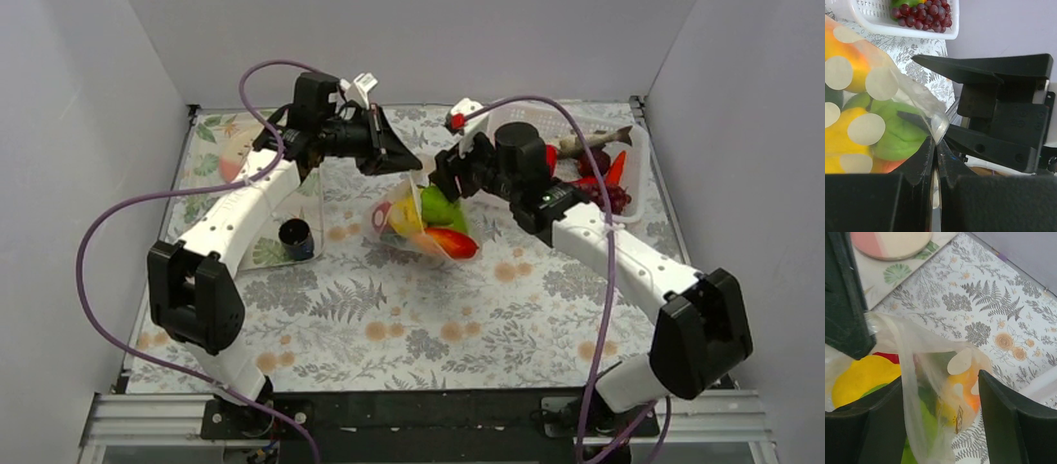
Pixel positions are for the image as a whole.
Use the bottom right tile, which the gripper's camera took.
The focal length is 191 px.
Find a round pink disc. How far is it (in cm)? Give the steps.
Location: (890, 241)
Edges: (856, 246), (924, 246)
Apparent size = 924 - 856 = 68 px
True size ≈ 16.7 cm
Distance = focal length × true size / apparent size = 191 × 16.7 / 68 = 46.9 cm
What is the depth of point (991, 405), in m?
0.104
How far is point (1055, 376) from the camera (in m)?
0.281
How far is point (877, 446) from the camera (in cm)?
7.2
